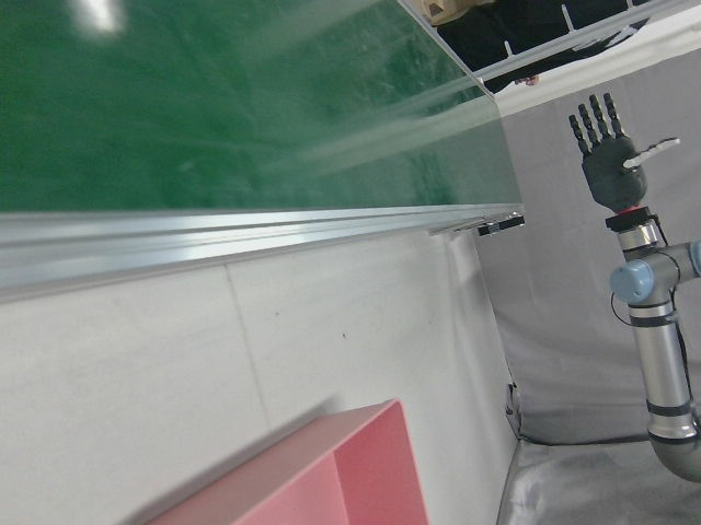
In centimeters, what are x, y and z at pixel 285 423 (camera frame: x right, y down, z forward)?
(-7.2, 17.5, 54.5)

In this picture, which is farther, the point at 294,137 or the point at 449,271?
the point at 449,271

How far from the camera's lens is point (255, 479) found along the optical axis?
0.41 m

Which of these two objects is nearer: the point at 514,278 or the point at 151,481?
the point at 151,481

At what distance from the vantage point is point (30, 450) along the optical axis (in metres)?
0.31

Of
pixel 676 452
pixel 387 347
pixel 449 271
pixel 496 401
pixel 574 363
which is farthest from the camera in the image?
pixel 574 363

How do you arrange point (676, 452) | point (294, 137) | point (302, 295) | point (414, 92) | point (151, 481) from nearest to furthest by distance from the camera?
point (294, 137) → point (151, 481) → point (414, 92) → point (302, 295) → point (676, 452)

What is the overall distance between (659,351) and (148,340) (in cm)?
94.9

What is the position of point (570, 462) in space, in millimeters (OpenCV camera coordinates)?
(571, 526, 1324)

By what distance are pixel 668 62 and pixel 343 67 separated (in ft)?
4.23

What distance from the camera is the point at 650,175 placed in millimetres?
1351

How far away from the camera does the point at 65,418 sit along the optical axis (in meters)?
0.34

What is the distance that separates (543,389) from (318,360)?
44.07 inches

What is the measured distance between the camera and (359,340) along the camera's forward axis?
29.19 inches

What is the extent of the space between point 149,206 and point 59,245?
3.8 cm

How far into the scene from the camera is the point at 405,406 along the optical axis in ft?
2.73

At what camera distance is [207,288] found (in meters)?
0.49

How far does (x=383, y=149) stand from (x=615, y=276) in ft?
2.44

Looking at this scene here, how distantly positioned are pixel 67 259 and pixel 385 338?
2.279 feet

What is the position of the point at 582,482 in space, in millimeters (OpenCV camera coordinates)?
(569, 548, 1249)

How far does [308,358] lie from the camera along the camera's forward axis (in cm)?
61.5

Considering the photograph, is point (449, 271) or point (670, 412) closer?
point (670, 412)

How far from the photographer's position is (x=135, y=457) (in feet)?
1.24
